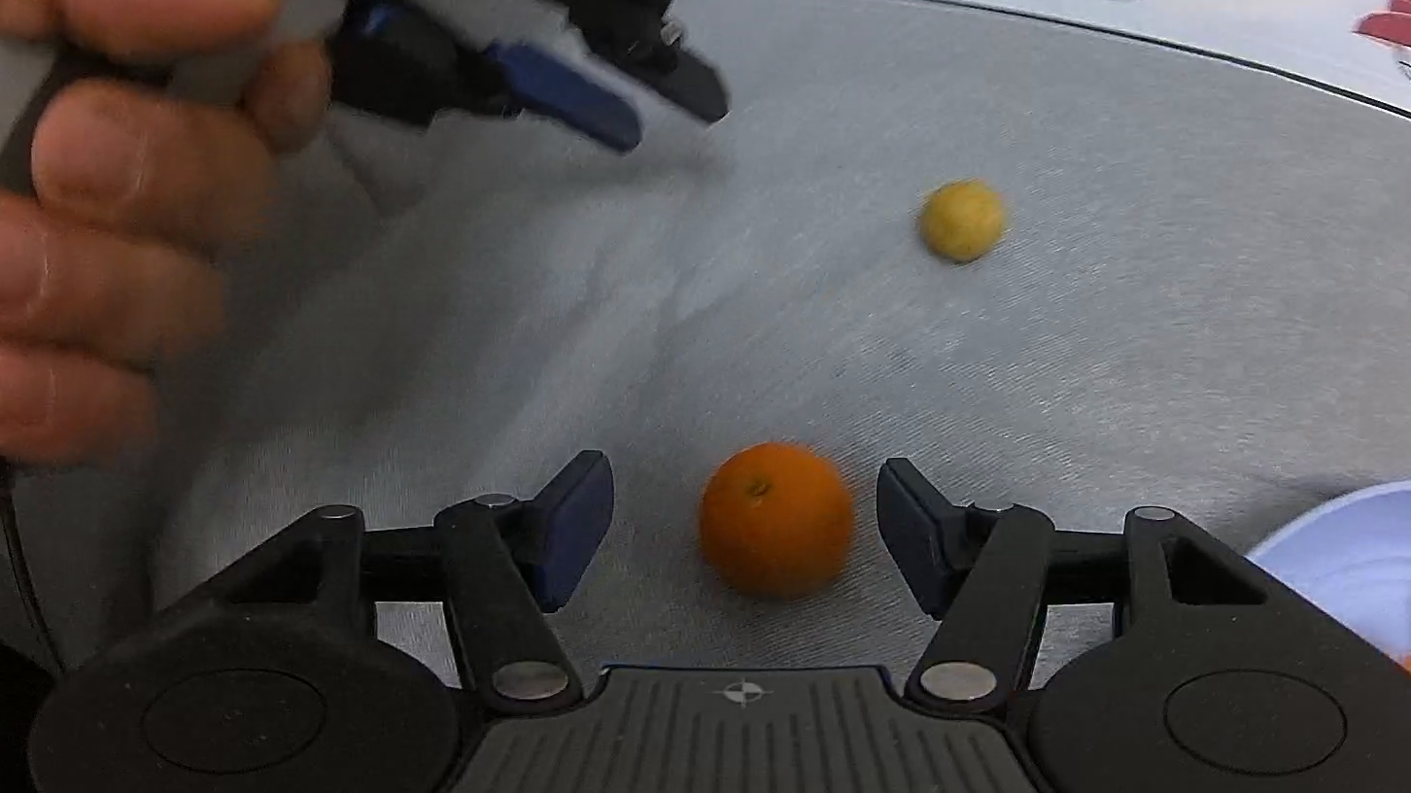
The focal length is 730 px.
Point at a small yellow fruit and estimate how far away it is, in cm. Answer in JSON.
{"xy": [959, 221], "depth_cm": 22.2}
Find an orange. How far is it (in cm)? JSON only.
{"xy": [775, 531], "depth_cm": 16.1}
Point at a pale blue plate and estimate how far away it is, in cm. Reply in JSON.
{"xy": [1354, 534], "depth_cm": 13.0}
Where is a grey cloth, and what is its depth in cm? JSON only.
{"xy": [1141, 281], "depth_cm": 21.1}
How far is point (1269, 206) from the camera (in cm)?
21.7
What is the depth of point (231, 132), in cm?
9.1
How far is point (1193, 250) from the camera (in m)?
0.214
